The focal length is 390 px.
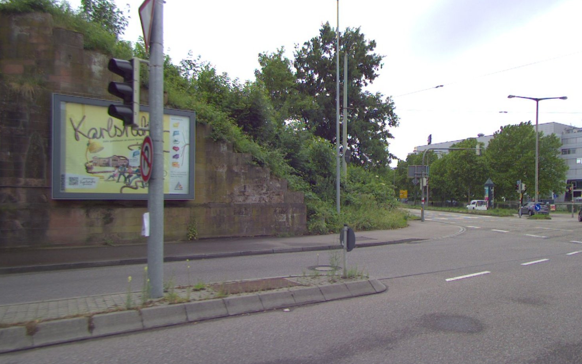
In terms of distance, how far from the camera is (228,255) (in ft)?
33.6

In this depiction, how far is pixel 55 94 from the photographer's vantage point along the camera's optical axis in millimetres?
11211

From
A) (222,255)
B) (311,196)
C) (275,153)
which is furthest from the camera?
(311,196)

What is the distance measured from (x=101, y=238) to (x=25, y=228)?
1.84 meters

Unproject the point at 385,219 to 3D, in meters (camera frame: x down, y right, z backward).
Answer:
(1.76, 4.69, -18.92)

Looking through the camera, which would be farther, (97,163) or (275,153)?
(275,153)

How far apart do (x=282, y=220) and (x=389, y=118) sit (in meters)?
36.4

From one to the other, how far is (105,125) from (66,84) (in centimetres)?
146

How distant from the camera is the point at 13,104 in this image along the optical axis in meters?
11.1

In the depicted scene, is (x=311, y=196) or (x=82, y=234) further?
(x=311, y=196)

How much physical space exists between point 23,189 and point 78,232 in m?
1.75

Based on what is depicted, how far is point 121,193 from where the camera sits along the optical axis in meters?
12.0

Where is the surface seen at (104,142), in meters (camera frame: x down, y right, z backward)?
(-1.10, -5.44, -11.90)

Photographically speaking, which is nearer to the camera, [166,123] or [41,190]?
[41,190]

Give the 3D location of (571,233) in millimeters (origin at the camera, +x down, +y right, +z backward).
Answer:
(2122, 12077, -15967)

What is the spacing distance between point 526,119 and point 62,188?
76.5 meters

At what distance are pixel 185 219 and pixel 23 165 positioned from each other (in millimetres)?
4568

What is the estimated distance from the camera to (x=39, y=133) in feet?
37.1

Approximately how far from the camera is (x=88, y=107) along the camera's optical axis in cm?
1175

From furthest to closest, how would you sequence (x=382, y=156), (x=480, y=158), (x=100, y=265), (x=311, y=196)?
(x=480, y=158) → (x=382, y=156) → (x=311, y=196) → (x=100, y=265)

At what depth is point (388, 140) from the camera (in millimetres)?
43427

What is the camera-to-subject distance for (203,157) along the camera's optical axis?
1365 cm

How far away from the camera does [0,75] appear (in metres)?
11.4
